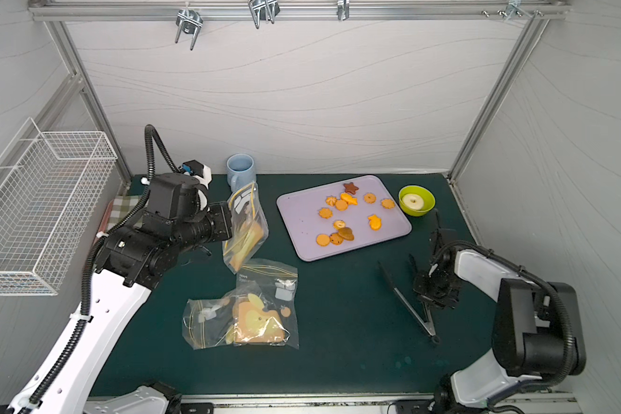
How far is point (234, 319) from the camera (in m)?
0.86
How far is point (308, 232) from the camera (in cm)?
107.6
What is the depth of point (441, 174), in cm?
127.2
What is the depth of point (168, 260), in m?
0.46
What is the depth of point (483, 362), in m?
0.58
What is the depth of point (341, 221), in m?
1.11
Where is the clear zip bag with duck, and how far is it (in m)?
(245, 316), 0.861 m
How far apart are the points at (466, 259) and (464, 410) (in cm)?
28.7
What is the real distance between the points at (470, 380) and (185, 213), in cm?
57.3
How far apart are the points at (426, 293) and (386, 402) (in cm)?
26.8
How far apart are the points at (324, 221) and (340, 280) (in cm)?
21.5
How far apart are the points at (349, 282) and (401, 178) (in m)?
0.47
